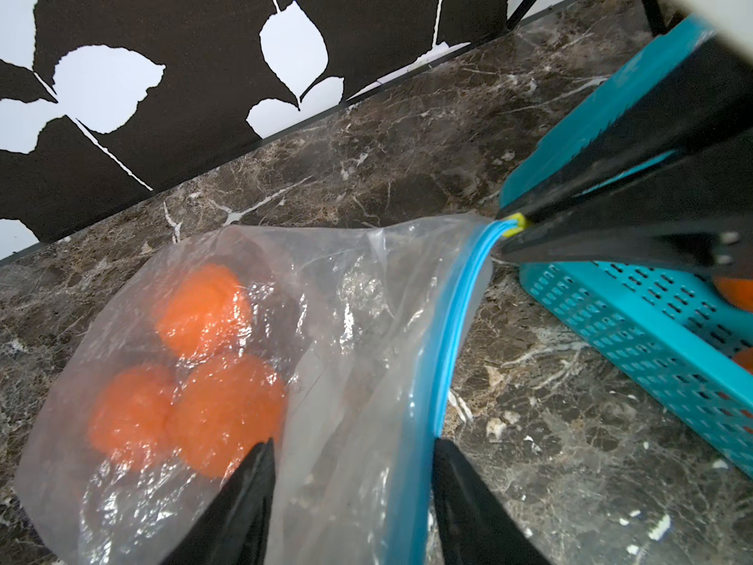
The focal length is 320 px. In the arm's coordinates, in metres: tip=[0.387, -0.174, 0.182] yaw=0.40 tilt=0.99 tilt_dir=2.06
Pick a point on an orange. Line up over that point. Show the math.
Orange: pixel (228, 413)
Spot straight below the gripper: (380, 461)
Error right in the image ≈ -0.102 m
Error up in the image ≈ 0.029 m
Image right, in the arm's axes = (cos(yaw), sin(yaw)) = (cos(0.40), sin(0.40)) = (0.921, 0.389)
Image up, in the arm's axes = (-sin(yaw), cos(yaw)) = (-0.389, 0.921)
Move = error right · image right + error up · image up = -0.102 · (0.921, 0.389) + 0.029 · (-0.389, 0.921) = (-0.105, -0.013) m
New position = tip + move = (0.387, -0.174) + (-0.105, -0.013) = (0.282, -0.187) m
Length of the move = √((-0.105)² + (-0.013)²) = 0.106 m
Already lined up (within 0.02 m)? 0.106 ≥ 0.02, so no
